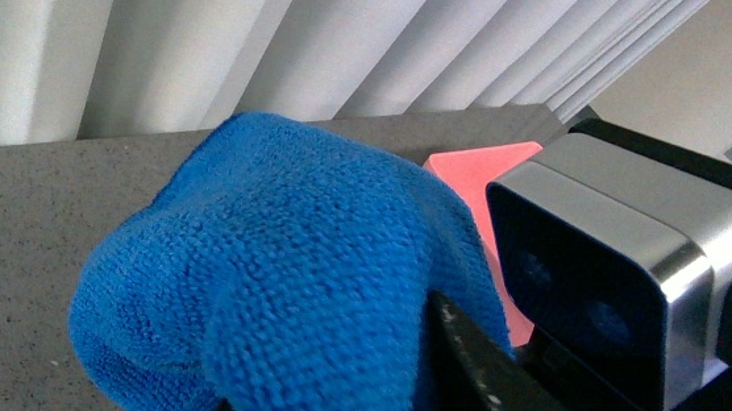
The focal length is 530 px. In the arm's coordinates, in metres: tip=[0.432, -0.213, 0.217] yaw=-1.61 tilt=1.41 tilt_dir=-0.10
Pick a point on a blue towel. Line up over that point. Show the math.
Blue towel: at (271, 278)
Spot straight below the gripper: (362, 311)
Gap right in the image: about -0.024 m
Gap up in the image: about -0.013 m (measured in the arm's xy plane; from this camera angle, the point appears above the landing spot)
Image right, in the arm's axes = (cos(yaw), sin(yaw)) = (cos(-1.61), sin(-1.61)) = (-0.039, -0.999)
Image up, in the arm's axes = (-sin(yaw), cos(yaw)) = (0.999, -0.039)
Move = gap right * image right + gap up * image up = -0.024 * (-0.039, -0.999) + (-0.013) * (0.999, -0.039) = (-0.012, 0.024) m
Goal = tip + move = (0.432, -0.213) + (-0.012, 0.024) = (0.420, -0.189) m
Distance to move = sqrt((-0.012)^2 + 0.024^2) = 0.027 m
Already lined up (within 0.02 m)? 0.027 >= 0.02, so no
